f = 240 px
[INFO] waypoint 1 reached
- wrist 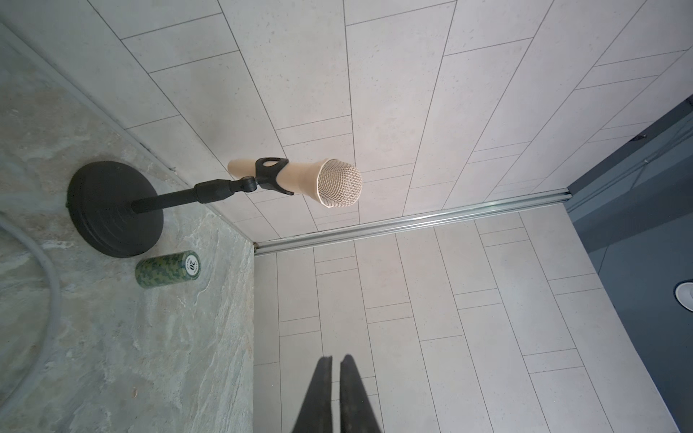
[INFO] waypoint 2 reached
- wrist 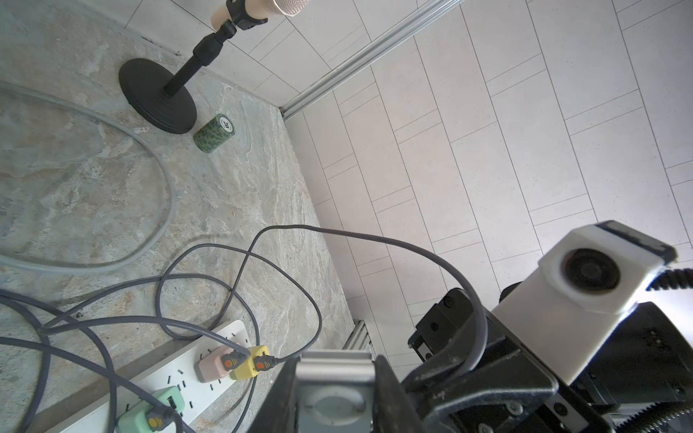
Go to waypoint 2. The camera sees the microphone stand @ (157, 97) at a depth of 38.4 centimetres.
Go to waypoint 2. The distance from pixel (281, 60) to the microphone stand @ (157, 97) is 33.6 centimetres.
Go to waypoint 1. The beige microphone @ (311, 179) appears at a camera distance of 24.9 centimetres.
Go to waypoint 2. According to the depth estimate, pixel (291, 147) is 75.5 centimetres from the camera.
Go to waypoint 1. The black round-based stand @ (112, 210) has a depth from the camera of 28.0 centimetres.
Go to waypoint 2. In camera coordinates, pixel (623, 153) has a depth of 55.2 centimetres.
